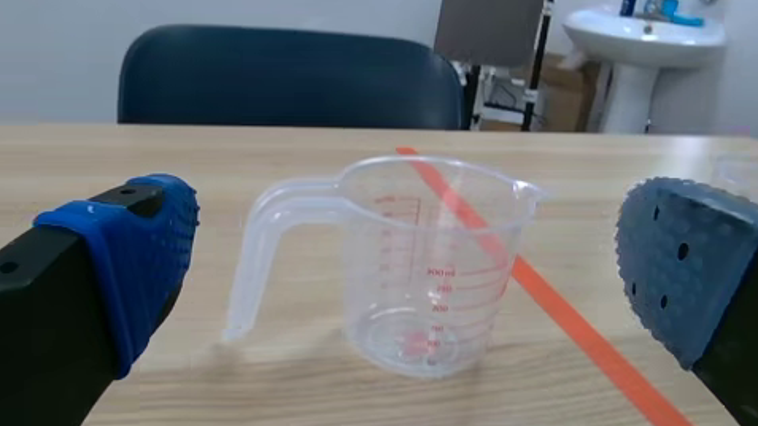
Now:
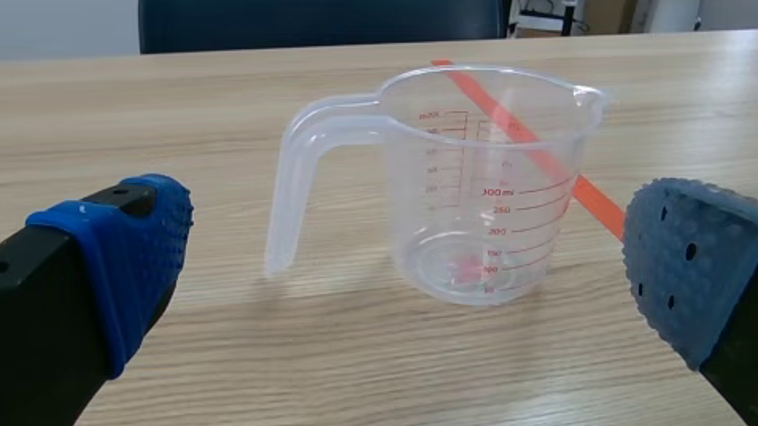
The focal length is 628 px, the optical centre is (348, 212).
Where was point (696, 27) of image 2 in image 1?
[644, 130]
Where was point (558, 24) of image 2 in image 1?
[519, 118]
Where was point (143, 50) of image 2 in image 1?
[121, 119]
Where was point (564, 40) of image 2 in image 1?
[520, 135]
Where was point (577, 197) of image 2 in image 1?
[519, 281]
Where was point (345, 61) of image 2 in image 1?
[313, 143]
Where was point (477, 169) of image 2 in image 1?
[423, 250]
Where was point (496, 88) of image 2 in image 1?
[447, 178]
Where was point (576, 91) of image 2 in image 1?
[515, 186]
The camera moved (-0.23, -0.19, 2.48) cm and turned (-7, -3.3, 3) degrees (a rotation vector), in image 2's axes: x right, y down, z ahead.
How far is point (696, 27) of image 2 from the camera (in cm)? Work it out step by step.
In image 1: (644, 130)
Lens distortion: small
With the camera's turn undone = (644, 130) rotated by (7, 3.3, -3) degrees = (691, 29)
Shift in x = 691 - 696 = -5 px, too small to triangulate
Estimated depth ~ 239.4 cm
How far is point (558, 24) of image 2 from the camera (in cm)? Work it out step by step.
In image 1: (519, 118)
Lens distortion: small
With the camera's turn undone = (519, 118) rotated by (7, 3.3, -3) degrees = (556, 25)
Shift in x = 556 - 558 = -2 px, too small to triangulate
Estimated depth ~ 226.8 cm
